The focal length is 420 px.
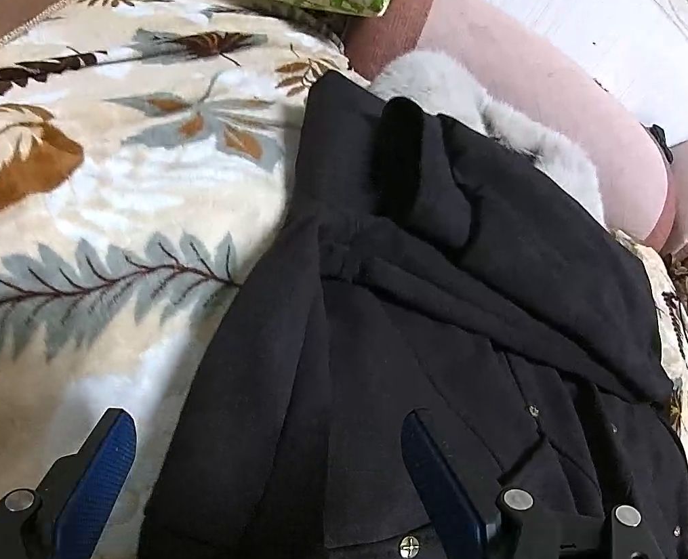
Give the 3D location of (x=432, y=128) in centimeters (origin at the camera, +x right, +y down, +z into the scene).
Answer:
(6.4, -10.3, 27.1)

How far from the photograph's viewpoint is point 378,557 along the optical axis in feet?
0.441

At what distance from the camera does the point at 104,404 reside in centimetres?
14.3

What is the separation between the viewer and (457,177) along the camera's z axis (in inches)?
10.94

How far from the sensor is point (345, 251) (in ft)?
0.766

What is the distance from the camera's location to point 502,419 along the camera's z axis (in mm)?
209

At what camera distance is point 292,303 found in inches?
6.91

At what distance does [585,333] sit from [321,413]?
9.17 inches

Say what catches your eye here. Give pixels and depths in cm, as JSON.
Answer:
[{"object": "black coat", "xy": [441, 326], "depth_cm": 24.7}]

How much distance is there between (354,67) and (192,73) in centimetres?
31.3

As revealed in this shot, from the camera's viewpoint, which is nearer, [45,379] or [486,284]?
[45,379]

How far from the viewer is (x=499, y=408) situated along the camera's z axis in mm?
214

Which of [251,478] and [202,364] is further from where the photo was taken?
[202,364]

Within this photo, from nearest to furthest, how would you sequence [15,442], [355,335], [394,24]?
[15,442] → [355,335] → [394,24]

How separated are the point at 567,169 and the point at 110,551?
0.567m

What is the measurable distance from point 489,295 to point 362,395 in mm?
123

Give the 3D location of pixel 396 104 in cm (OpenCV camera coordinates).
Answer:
(4.2, -12.7, 28.5)

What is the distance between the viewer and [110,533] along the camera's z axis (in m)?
0.120
